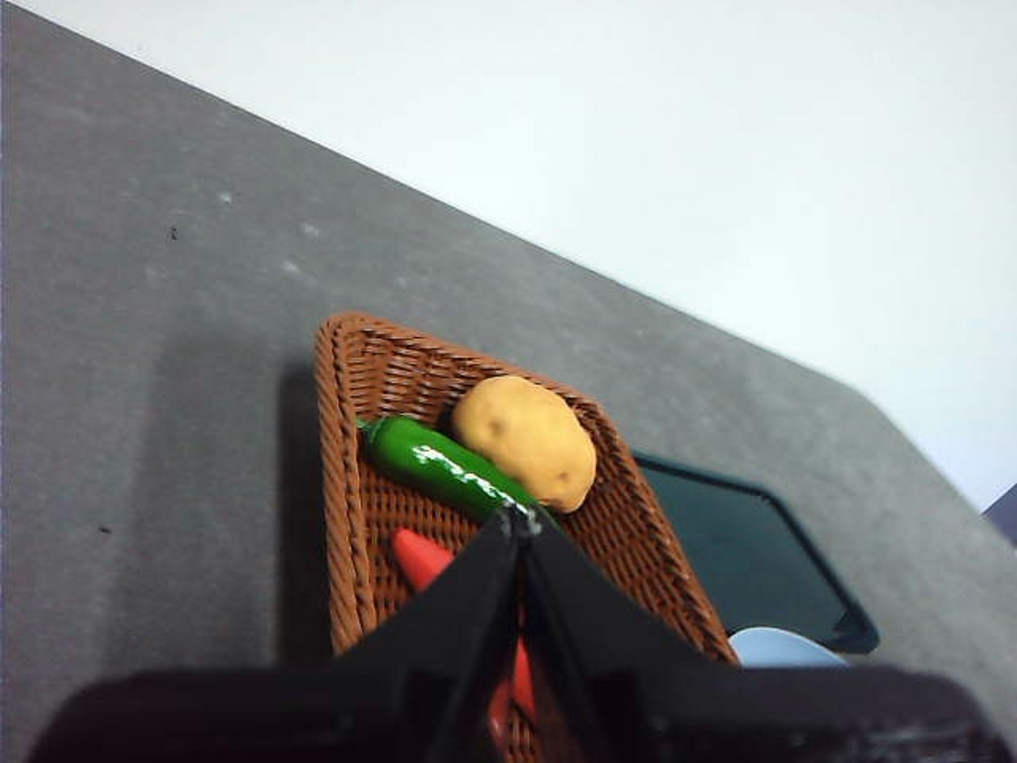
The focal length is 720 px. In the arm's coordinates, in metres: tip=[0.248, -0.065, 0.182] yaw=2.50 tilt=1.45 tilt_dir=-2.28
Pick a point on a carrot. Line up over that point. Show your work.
Carrot: pixel (425, 560)
Spot straight below the gripper: below the image
Offset right in the image: about 0.031 m
Offset up in the image: about 0.137 m
Image right, in the arm's axes = (cos(yaw), sin(yaw)) = (cos(2.50), sin(2.50)) = (-0.801, 0.598)
Image up, in the arm's axes = (-sin(yaw), cos(yaw)) = (-0.598, -0.801)
Move = offset right * image right + offset up * image up = 0.031 * (-0.801, 0.598) + 0.137 * (-0.598, -0.801) = (-0.107, -0.091) m
New position = tip + move = (0.248, -0.065) + (-0.107, -0.091) = (0.141, -0.156) m
Distance to move = sqrt((-0.107)^2 + (-0.091)^2) = 0.140 m
Lined up before the move (within 0.02 m)? 0.140 >= 0.02, so no
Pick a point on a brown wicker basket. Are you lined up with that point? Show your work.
Brown wicker basket: pixel (342, 479)
Spot straight below the gripper: below the image
Offset right in the image: about -0.019 m
Offset up in the image: about 0.131 m
Image right, in the arm's axes = (cos(yaw), sin(yaw)) = (cos(2.50), sin(2.50)) = (-0.801, 0.598)
Image up, in the arm's axes = (-sin(yaw), cos(yaw)) = (-0.598, -0.801)
Move = offset right * image right + offset up * image up = -0.019 * (-0.801, 0.598) + 0.131 * (-0.598, -0.801) = (-0.063, -0.116) m
New position = tip + move = (0.248, -0.065) + (-0.063, -0.116) = (0.185, -0.181) m
Distance to move = sqrt((-0.063)^2 + (-0.116)^2) = 0.132 m
Lined up (within 0.02 m)? 0.132 >= 0.02, so no
